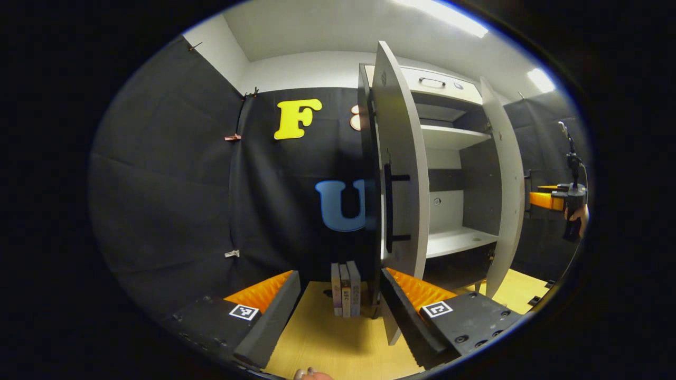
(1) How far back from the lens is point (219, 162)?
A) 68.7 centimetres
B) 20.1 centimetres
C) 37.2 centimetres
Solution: A
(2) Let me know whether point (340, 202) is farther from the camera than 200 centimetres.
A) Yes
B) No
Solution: B
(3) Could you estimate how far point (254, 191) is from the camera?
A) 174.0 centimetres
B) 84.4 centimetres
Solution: B
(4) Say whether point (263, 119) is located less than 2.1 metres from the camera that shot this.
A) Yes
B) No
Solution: A
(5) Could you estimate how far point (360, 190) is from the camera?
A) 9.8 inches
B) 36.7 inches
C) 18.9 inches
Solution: B
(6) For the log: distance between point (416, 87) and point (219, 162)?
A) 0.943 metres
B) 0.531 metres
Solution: A
